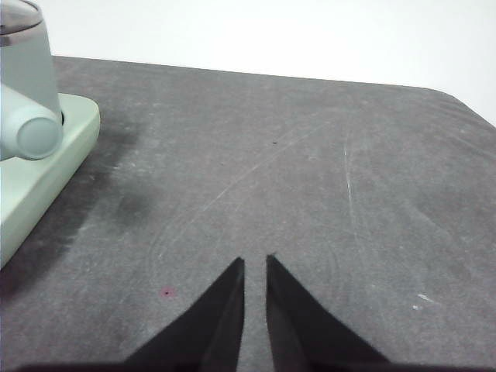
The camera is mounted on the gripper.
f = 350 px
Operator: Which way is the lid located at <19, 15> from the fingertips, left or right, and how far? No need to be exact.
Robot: left by 18 centimeters
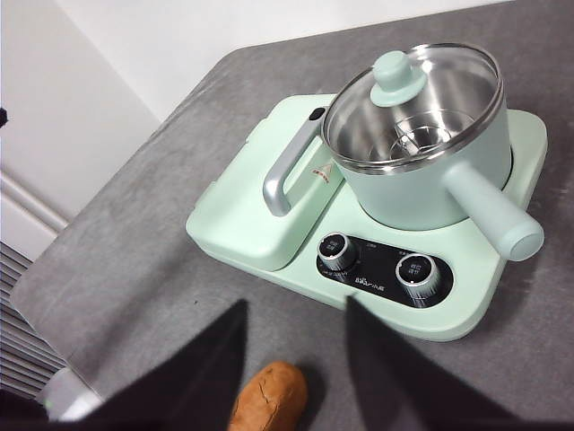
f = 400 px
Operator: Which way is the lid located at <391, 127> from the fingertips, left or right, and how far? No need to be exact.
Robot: right by 10 centimeters
